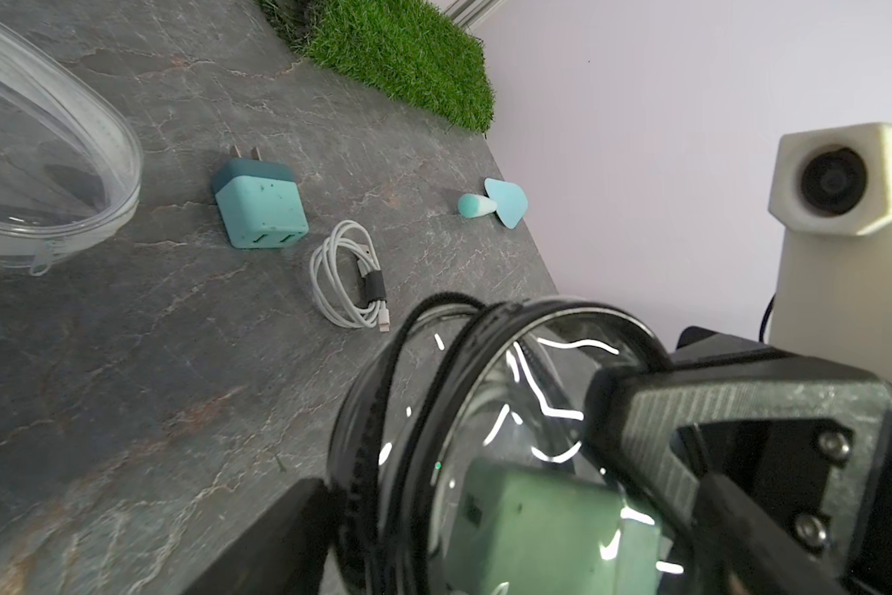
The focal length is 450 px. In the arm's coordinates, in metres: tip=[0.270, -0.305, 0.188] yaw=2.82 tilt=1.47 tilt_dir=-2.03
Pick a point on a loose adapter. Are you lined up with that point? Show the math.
Loose adapter: at (261, 205)
Where the gripper would land if it went straight down: below the image
Error right in the image ~ -0.054 m
Error up in the image ~ 0.179 m
Image right, in the arm's axes = (cos(yaw), sin(yaw)) = (cos(2.82), sin(2.82)) = (-0.949, 0.316)
Image up, in the arm's axes = (-sin(yaw), cos(yaw)) = (-0.316, -0.949)
Move = error right * image right + error up * image up = -0.054 * (-0.949, 0.316) + 0.179 * (-0.316, -0.949) = (-0.005, -0.187) m
Goal = tip + move = (0.270, -0.305) + (-0.005, -0.187) = (0.265, -0.492) m
Distance to move = sqrt((-0.005)**2 + (-0.187)**2) = 0.187 m
Lined up (within 0.02 m)? 0.187 >= 0.02, so no
